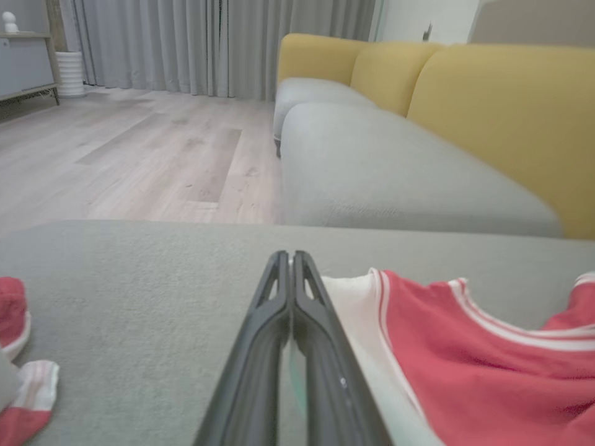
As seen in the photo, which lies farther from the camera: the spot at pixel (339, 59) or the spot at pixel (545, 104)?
the spot at pixel (339, 59)
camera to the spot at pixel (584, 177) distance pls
0.66 meters
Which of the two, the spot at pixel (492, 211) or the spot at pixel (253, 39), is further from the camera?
the spot at pixel (253, 39)
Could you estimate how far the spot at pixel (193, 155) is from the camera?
1.67 meters
